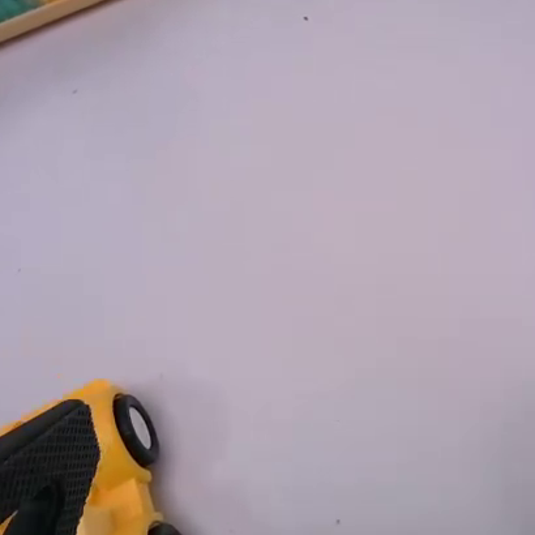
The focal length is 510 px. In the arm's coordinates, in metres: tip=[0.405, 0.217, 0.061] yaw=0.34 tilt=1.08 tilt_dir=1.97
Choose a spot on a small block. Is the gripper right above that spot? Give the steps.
Small block: pixel (4, 0)
Spot straight below the gripper: (376, 508)
Error right in the image ≈ -0.245 m
Error up in the image ≈ 0.323 m
Image right, in the arm's axes = (cos(yaw), sin(yaw)) = (cos(0.34), sin(0.34)) = (0.943, 0.333)
Image up, in the arm's axes = (-sin(yaw), cos(yaw)) = (-0.333, 0.943)
Move = error right × image right + error up × image up = -0.245 × (0.943, 0.333) + 0.323 × (-0.333, 0.943) = (-0.339, 0.223) m
Target = tip + move = (0.405, 0.217) + (-0.339, 0.223) = (0.066, 0.440) m
Length of the move = √((-0.339)² + 0.223²) = 0.406 m
Lined up (within 0.02 m)? 0.406 ≥ 0.02, so no
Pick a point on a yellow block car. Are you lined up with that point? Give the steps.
Yellow block car: pixel (120, 516)
Spot straight below the gripper: (376, 508)
Error right in the image ≈ -0.080 m
Error up in the image ≈ -0.004 m
Image right, in the arm's axes = (cos(yaw), sin(yaw)) = (cos(0.34), sin(0.34)) = (0.943, 0.333)
Image up, in the arm's axes = (-sin(yaw), cos(yaw)) = (-0.333, 0.943)
Move = error right × image right + error up × image up = -0.080 × (0.943, 0.333) + (-0.004) × (-0.333, 0.943) = (-0.074, -0.030) m
Target = tip + move = (0.405, 0.217) + (-0.074, -0.030) = (0.331, 0.187) m
Length of the move = √((-0.074)² + (-0.030)²) = 0.080 m
Lined up (within 0.02 m)? 0.080 ≥ 0.02, so no
